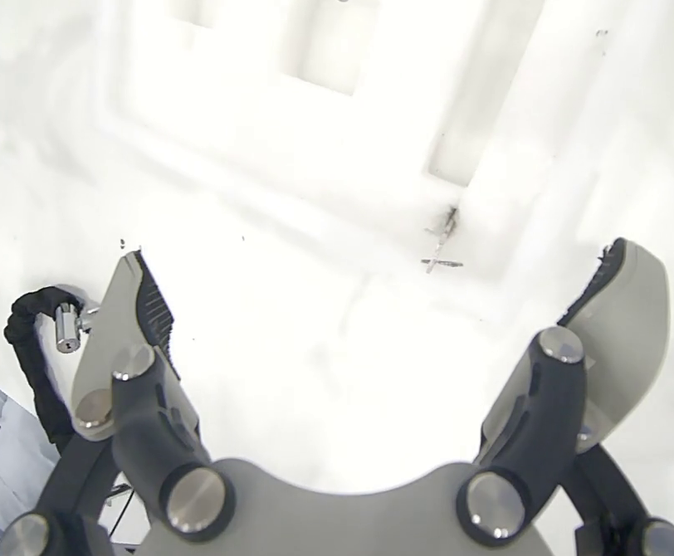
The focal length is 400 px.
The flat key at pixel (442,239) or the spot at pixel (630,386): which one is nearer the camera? It looks like the spot at pixel (630,386) is nearer.
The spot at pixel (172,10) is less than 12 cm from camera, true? no
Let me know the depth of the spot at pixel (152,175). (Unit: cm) Around 31.5 cm.
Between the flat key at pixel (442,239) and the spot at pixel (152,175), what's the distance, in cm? It's about 24.1 cm.
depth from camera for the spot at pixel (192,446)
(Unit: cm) Its depth is about 7.8 cm.
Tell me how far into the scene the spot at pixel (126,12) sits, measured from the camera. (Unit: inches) About 9.1 in from the camera.
